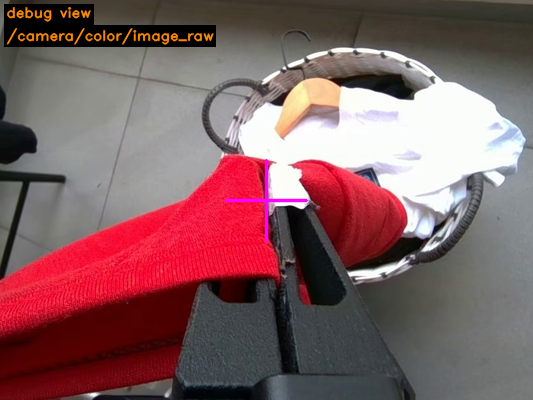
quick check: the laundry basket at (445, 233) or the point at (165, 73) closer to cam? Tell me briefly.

That would be the laundry basket at (445, 233).

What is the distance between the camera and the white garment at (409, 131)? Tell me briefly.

Around 58.2 cm.

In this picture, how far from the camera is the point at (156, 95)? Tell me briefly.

118.9 cm.

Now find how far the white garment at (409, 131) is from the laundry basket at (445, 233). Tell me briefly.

It's about 14.2 cm.

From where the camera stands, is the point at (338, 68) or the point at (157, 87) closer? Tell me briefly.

The point at (338, 68) is closest.

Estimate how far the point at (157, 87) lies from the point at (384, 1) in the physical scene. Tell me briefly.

Roughly 64.9 cm.

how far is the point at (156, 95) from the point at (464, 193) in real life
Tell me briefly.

They're about 91.3 cm apart.

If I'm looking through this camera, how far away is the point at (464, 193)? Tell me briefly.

Around 54.6 cm.

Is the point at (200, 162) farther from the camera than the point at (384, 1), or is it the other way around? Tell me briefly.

The point at (200, 162) is farther.

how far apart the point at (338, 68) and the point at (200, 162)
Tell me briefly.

Just about 54.0 cm.

